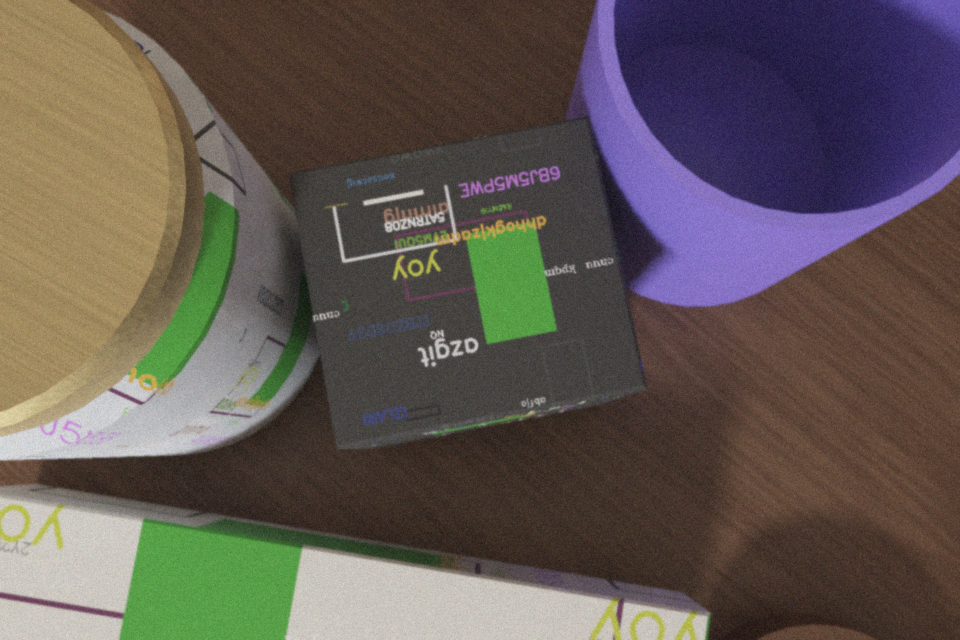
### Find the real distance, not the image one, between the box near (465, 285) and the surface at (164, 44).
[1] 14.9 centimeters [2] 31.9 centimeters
1

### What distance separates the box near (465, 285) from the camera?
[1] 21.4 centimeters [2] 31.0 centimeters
1

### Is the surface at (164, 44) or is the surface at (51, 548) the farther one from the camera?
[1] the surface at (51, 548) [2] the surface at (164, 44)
2

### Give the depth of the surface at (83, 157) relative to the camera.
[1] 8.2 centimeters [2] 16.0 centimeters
2

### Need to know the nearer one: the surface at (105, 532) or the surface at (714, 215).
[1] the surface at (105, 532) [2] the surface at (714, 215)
2

